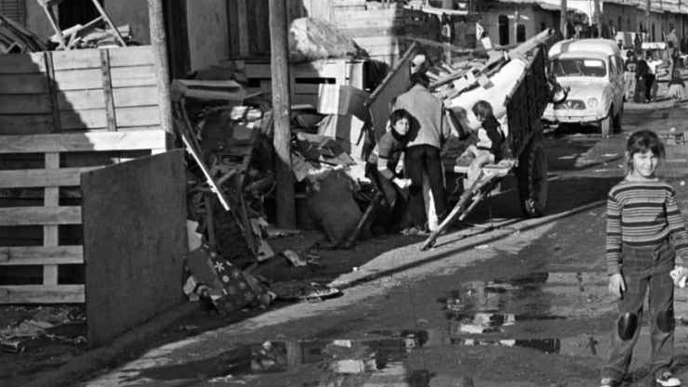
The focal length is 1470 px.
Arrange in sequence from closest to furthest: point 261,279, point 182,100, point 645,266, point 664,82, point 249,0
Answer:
point 645,266
point 261,279
point 182,100
point 249,0
point 664,82

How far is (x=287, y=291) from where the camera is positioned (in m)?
13.2

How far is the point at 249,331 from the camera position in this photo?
11.6 meters

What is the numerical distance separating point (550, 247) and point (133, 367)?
657 centimetres

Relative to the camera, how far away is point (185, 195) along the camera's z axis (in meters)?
13.2

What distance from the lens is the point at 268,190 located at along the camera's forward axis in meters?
16.8

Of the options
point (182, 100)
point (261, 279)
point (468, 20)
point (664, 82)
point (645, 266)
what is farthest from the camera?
point (664, 82)

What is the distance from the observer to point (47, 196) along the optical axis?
12675 mm

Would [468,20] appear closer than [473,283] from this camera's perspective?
No

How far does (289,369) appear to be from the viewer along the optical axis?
32.7ft

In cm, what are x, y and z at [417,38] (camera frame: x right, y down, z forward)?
(133, -279, 2665)

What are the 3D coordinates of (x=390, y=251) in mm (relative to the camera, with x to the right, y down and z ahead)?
(505, 619, 15880)

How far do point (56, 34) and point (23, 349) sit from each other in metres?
5.71

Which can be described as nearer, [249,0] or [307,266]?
[307,266]

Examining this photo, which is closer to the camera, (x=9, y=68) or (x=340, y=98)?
(x=9, y=68)

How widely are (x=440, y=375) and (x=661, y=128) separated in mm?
26395

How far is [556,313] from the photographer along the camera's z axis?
458 inches

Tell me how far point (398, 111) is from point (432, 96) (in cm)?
49

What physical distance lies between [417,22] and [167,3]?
7.32 meters

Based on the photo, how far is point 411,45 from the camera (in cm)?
2383

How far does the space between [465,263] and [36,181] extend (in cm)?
448

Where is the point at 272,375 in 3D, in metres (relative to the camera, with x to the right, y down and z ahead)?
(-0.48, 1.21, 9.80)

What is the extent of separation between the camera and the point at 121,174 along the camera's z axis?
11228 mm
